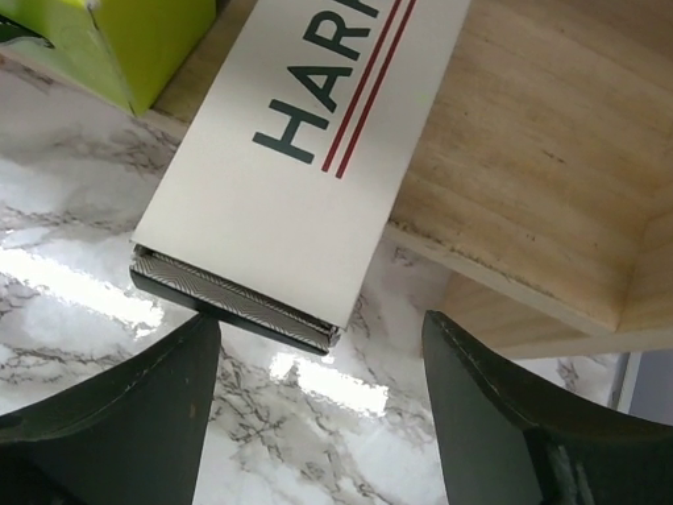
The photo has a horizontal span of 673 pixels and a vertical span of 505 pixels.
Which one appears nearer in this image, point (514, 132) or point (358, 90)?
point (358, 90)

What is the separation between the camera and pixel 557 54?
0.645 ft

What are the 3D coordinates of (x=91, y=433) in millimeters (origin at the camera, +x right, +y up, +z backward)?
(-35, -26, -73)

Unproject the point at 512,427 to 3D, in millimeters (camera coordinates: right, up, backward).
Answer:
(25, -25, -73)

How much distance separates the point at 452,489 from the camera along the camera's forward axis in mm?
113

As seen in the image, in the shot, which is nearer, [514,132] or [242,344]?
[514,132]

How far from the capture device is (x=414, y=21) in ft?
0.496

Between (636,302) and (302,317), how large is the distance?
11.7cm

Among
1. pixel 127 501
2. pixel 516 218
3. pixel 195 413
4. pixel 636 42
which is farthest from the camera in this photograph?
pixel 636 42

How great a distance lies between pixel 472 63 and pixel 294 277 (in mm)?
114

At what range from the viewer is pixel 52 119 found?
37.5 centimetres

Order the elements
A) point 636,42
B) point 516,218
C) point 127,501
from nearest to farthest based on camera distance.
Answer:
point 127,501 < point 516,218 < point 636,42

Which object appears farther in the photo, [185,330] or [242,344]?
[242,344]

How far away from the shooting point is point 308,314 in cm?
12.7

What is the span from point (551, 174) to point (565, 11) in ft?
0.233

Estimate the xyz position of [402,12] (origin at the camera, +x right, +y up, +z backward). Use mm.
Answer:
(19, 70, -151)

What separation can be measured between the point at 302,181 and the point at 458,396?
65 millimetres

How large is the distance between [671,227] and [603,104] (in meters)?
0.054

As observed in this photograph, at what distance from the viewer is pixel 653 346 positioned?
0.550ft

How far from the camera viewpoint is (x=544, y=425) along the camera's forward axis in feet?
0.226

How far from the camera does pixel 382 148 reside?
0.461ft

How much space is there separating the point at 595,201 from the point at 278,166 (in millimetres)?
119

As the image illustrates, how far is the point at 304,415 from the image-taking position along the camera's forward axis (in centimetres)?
35.6
